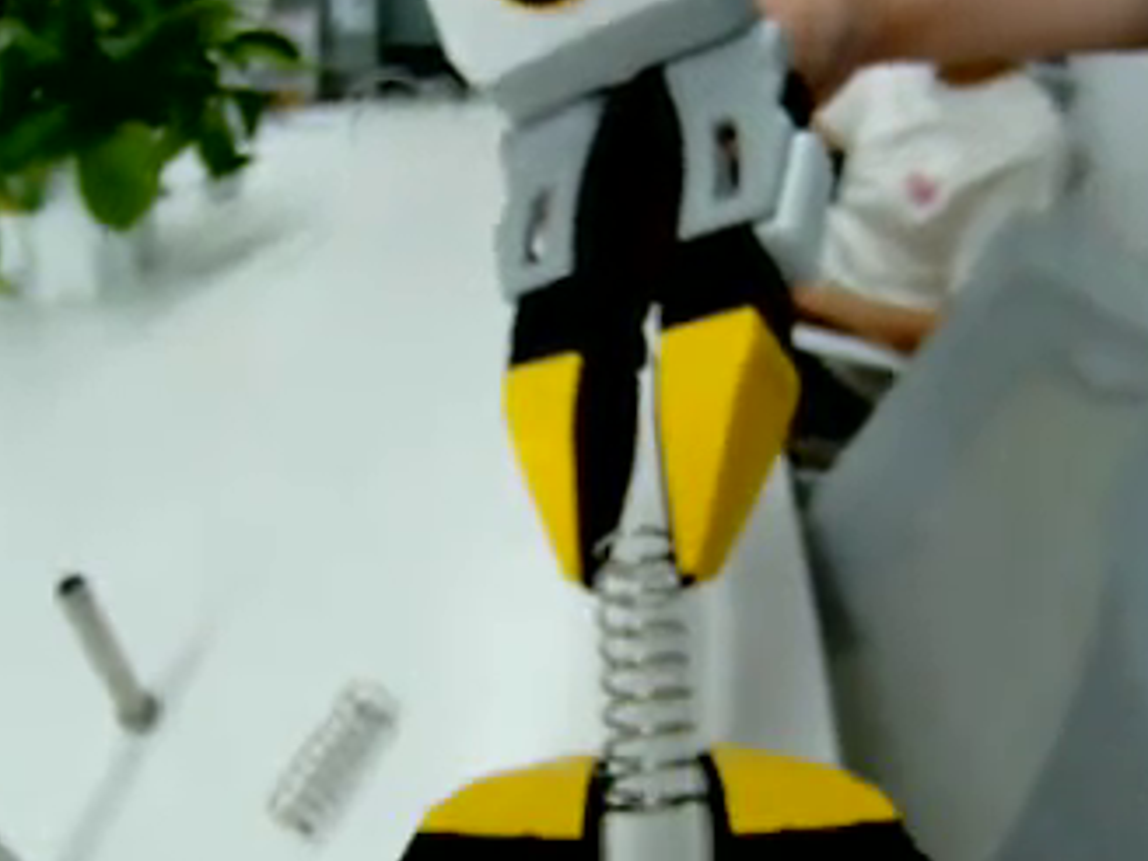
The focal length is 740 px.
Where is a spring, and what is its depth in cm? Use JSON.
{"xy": [656, 768], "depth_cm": 10.9}
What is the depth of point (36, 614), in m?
0.215
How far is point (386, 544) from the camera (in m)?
0.281
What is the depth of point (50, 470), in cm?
29.7
